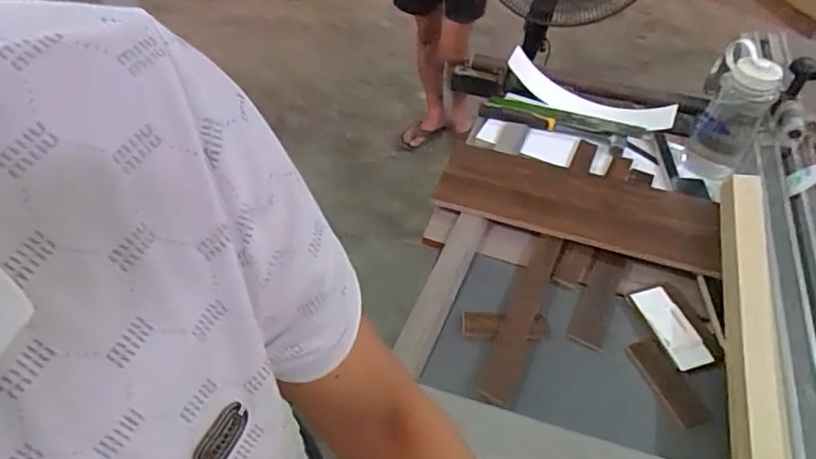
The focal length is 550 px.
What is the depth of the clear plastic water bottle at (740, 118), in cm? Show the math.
Endpoints: (753, 40), (699, 176)
True size ≈ 24.2 cm
Apparent size = sqrt((753 - 699)^2 + (176 - 40)^2) = 146 px
Distance = focal length * true size / apparent size = 550 * 24.2 / 146 = 91.2 cm
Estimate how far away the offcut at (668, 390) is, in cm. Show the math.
Endpoints: (636, 342), (700, 425)
True size ≈ 13.4 cm
Apparent size = sqrt((700 - 636)^2 + (425 - 342)^2) = 105 px
Distance = focal length * true size / apparent size = 550 * 13.4 / 105 = 70.2 cm
